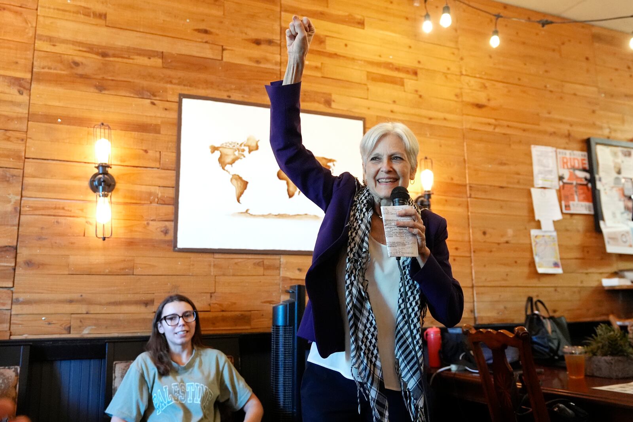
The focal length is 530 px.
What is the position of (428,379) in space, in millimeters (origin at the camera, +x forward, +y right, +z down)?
(3008, 631, 949)

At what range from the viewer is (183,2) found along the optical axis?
10.9ft

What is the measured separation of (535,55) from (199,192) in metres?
3.02

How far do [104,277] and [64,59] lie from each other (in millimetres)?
1252

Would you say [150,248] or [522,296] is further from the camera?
[522,296]

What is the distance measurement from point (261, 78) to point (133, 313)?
1637 mm

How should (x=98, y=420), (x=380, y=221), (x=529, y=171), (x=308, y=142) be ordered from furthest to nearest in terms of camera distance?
(x=529, y=171) > (x=308, y=142) > (x=98, y=420) > (x=380, y=221)

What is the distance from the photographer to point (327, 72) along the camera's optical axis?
363 centimetres

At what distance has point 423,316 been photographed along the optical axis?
1451 mm

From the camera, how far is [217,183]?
323 centimetres

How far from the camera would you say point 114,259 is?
2.96 m

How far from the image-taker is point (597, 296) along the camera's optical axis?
4.24m

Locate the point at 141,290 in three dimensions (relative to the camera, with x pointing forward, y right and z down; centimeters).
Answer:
(299, -98, 45)

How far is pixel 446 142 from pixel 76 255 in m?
2.59

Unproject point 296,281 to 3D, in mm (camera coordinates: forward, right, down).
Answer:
(3334, -122, 437)

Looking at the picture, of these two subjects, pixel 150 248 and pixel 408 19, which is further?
pixel 408 19

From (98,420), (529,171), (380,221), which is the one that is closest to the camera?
(380,221)

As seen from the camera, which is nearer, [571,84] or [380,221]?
[380,221]

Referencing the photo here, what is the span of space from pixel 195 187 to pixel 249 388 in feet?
3.97

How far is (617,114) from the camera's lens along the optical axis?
15.2 ft

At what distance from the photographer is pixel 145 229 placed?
120 inches

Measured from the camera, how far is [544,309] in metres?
3.97

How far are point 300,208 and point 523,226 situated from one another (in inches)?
72.3
